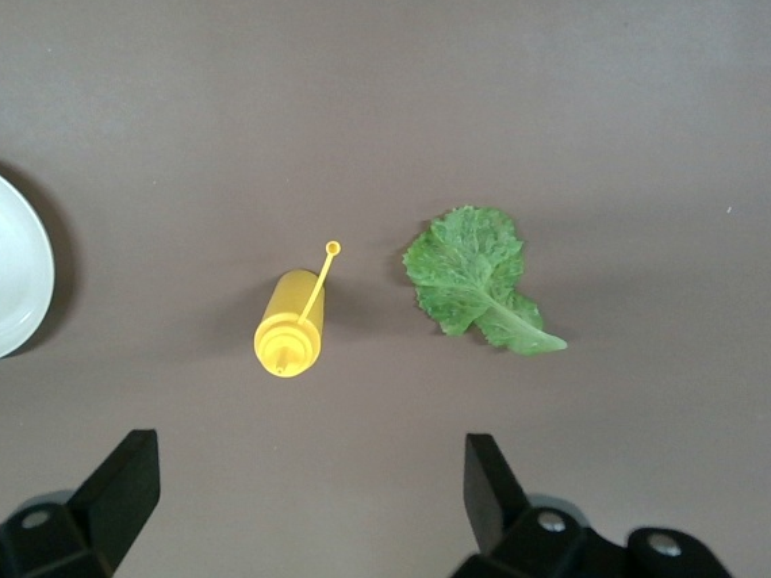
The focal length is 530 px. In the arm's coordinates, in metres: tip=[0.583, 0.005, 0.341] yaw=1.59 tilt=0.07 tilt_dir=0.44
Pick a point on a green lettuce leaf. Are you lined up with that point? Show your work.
Green lettuce leaf: at (465, 265)
Where the gripper would land: (326, 254)
Offset right in the image ~ 0.129 m
Offset up in the image ~ -0.009 m
Image right, in the arm's axes = (cos(yaw), sin(yaw)) = (cos(1.59), sin(1.59)) = (-0.019, 1.000)
Image up, in the arm's axes = (-sin(yaw), cos(yaw)) = (-1.000, -0.019)
Move = offset right * image right + offset up * image up = 0.129 * (-0.019, 1.000) + (-0.009) * (-1.000, -0.019) = (0.007, 0.129) m
New position = tip + move = (0.583, 0.005) + (0.007, 0.129) = (0.590, 0.134) m
Length of the move = sqrt(0.007**2 + 0.129**2) = 0.129 m
Lined up (within 0.02 m)? 0.129 >= 0.02, so no
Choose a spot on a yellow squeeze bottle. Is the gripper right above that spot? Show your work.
Yellow squeeze bottle: at (291, 326)
Where the gripper would land: (326, 254)
Offset right in the image ~ -0.024 m
Offset up in the image ~ -0.025 m
Image right, in the arm's axes = (cos(yaw), sin(yaw)) = (cos(1.59), sin(1.59)) = (-0.019, 1.000)
Image up, in the arm's axes = (-sin(yaw), cos(yaw)) = (-1.000, -0.019)
Move = offset right * image right + offset up * image up = -0.024 * (-0.019, 1.000) + (-0.025) * (-1.000, -0.019) = (0.025, -0.024) m
New position = tip + move = (0.583, 0.005) + (0.025, -0.024) = (0.608, -0.019) m
Length of the move = sqrt(0.025**2 + (-0.024)**2) = 0.035 m
Lined up (within 0.02 m)? 0.035 >= 0.02, so no
